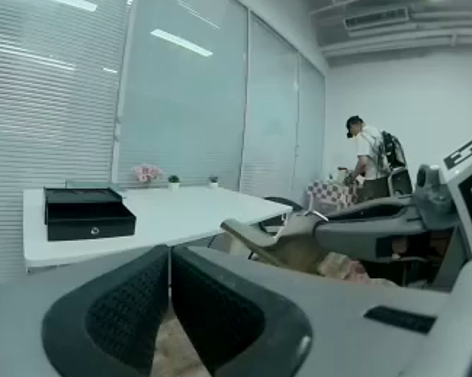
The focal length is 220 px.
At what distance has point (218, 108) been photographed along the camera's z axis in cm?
148.1

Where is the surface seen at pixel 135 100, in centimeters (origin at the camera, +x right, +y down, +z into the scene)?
(-50.4, -45.4, 98.7)

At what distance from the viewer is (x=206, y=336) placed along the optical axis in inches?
3.51

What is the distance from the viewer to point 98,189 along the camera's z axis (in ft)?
2.210

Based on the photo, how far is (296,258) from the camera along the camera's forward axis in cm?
25.5

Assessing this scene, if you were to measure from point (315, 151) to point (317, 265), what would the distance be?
10.132 feet

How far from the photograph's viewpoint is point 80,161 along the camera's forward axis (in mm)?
832

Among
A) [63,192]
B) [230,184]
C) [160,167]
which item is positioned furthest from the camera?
[230,184]

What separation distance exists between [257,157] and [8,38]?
1906 mm

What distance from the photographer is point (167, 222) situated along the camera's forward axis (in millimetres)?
733

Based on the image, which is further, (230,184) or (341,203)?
(341,203)

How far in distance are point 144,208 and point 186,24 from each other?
1189 mm

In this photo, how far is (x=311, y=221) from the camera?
0.251m

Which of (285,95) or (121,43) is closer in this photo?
(121,43)

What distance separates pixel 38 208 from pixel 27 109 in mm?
454

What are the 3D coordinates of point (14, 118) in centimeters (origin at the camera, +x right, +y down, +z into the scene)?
(-87.9, -25.5, 55.0)

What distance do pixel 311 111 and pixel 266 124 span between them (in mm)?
1186

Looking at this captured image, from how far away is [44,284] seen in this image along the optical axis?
0.057m

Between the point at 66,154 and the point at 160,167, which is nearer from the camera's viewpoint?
the point at 66,154

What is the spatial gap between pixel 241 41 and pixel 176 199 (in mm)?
1413

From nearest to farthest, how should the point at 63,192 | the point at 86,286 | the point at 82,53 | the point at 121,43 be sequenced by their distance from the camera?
the point at 86,286 → the point at 63,192 → the point at 82,53 → the point at 121,43

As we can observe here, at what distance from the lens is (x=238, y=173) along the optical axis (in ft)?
5.829

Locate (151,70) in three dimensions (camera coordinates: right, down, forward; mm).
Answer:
(-435, -651, 1023)
